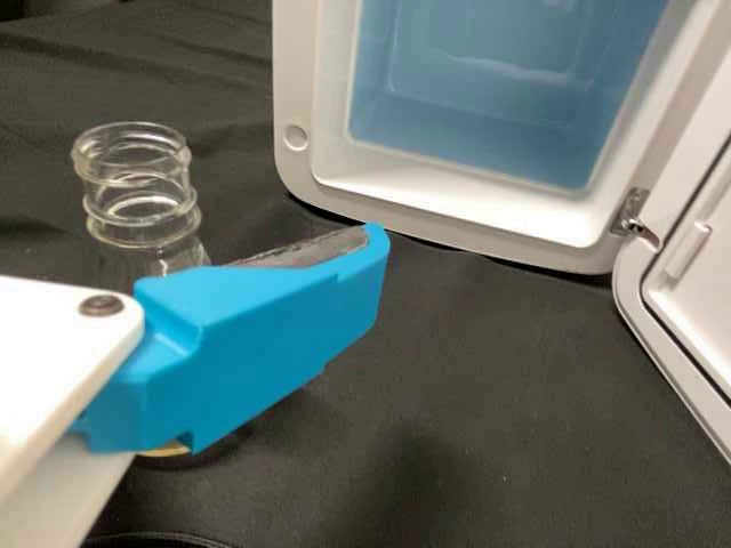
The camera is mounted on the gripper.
Q1. Which one is more in the foreground, pixel <72, 198> or the flask? If something is missing from the image, reply 'can't see it'.
A1. flask

